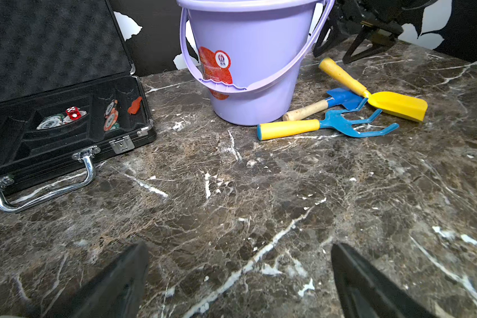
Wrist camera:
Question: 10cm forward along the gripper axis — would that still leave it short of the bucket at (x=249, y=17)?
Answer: yes

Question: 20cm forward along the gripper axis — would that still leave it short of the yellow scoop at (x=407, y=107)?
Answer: yes

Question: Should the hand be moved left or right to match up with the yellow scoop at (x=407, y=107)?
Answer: Pretty sure it's right.

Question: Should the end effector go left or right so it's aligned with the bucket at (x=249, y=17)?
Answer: It's right for the bucket at (x=249, y=17).

